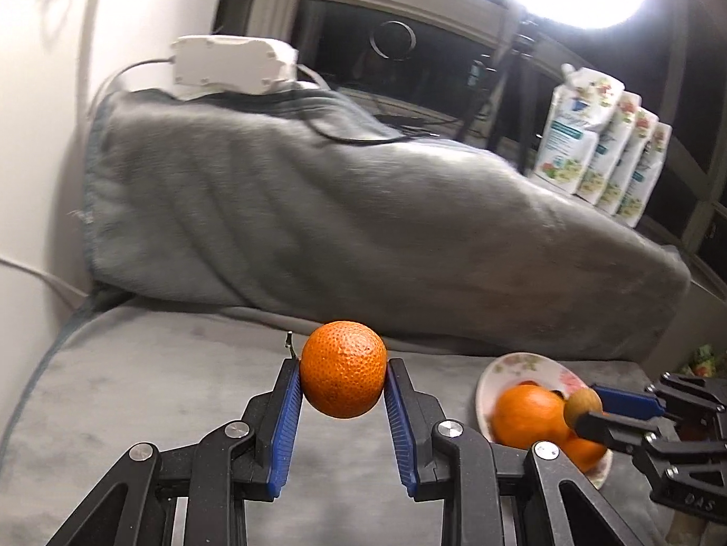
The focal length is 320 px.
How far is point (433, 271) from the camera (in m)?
0.279
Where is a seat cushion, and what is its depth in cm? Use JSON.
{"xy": [165, 398], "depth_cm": 22.5}
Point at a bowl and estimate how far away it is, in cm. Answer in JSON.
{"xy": [508, 372], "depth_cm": 30.1}
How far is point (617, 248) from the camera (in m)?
0.276
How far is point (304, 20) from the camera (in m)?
0.741
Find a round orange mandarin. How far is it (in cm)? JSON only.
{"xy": [342, 367], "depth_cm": 10.5}
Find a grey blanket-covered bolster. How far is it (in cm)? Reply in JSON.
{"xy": [350, 213], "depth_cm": 25.0}
